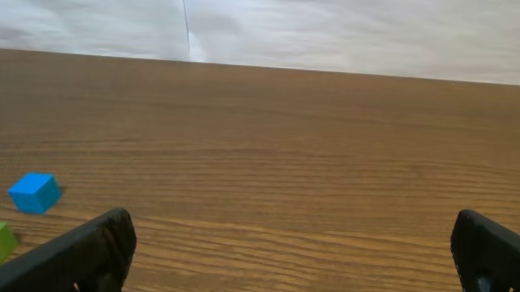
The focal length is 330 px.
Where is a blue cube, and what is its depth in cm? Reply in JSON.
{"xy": [36, 192], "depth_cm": 30.2}
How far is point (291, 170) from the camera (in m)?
0.38
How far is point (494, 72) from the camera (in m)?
0.61
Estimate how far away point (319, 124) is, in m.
0.47
